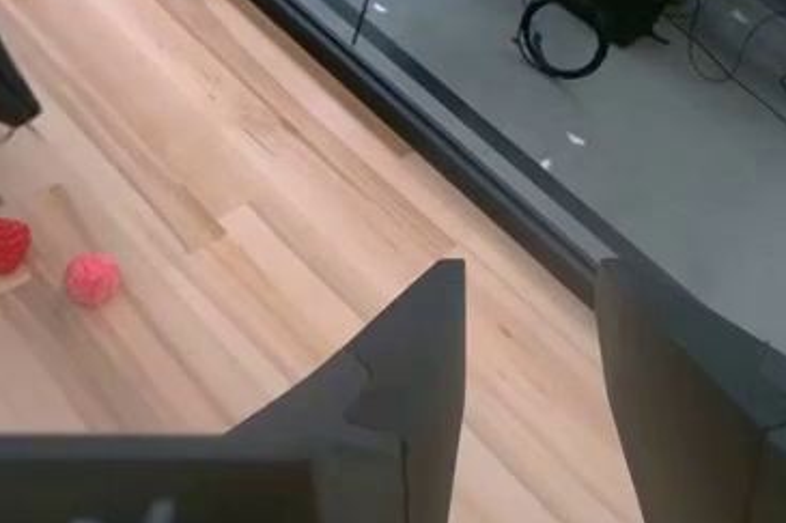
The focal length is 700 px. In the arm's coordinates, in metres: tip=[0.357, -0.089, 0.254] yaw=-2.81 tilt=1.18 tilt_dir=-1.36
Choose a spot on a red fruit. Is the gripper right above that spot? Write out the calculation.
Red fruit: at (3, 235)
Going straight down, the gripper lands: below the image
Gap right in the image ≈ -0.184 m
Gap up in the image ≈ 0.156 m
Image right, in the arm's axes = (cos(yaw), sin(yaw)) = (cos(-2.81), sin(-2.81)) = (-0.946, -0.326)
Image up, in the arm's axes = (-sin(yaw), cos(yaw)) = (0.326, -0.946)
Move = gap right × image right + gap up × image up = -0.184 × (-0.946, -0.326) + 0.156 × (0.326, -0.946) = (0.225, -0.088) m
Goal = tip + move = (0.357, -0.089) + (0.225, -0.088) = (0.582, -0.177) m
Distance to move = √(0.225² + (-0.088)²) = 0.242 m
Lined up (within 0.02 m)? 0.242 ≥ 0.02, so no
